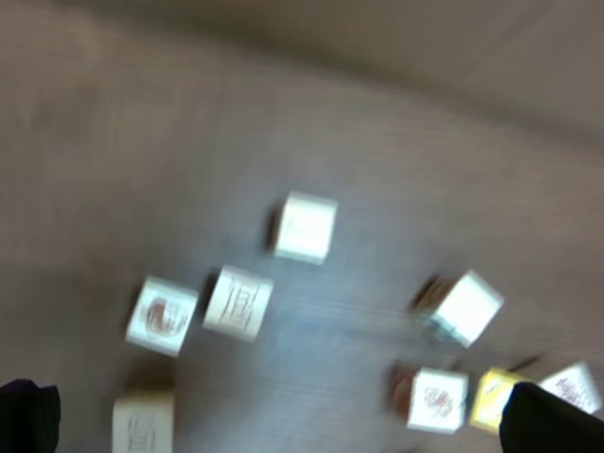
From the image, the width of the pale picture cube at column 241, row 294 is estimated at 2.9 centimetres.
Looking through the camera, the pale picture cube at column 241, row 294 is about 24.6 centimetres away.
